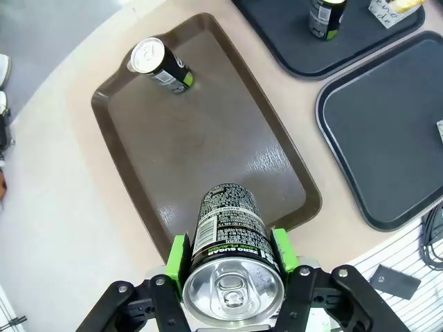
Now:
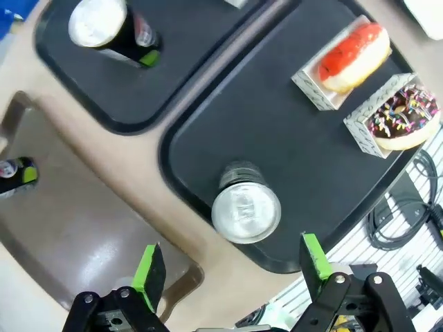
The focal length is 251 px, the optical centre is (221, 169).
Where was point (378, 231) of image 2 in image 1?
[431, 245]
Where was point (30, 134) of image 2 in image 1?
[199, 51]
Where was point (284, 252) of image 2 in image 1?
[380, 212]
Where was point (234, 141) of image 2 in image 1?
[371, 110]
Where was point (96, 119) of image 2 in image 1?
[273, 59]
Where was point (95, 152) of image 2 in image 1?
[262, 83]
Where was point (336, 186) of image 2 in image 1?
[426, 169]
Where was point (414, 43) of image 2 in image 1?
out of view
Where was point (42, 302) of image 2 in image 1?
[112, 215]
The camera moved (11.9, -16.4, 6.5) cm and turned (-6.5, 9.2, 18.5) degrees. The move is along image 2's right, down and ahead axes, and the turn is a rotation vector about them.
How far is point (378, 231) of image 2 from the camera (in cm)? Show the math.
In image 1: (431, 245)
Lens distortion: too large to triangulate
Depth ≈ 45.8 cm
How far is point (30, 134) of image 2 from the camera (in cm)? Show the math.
In image 1: (199, 51)
Lens distortion: too large to triangulate
Depth ≈ 30.2 cm
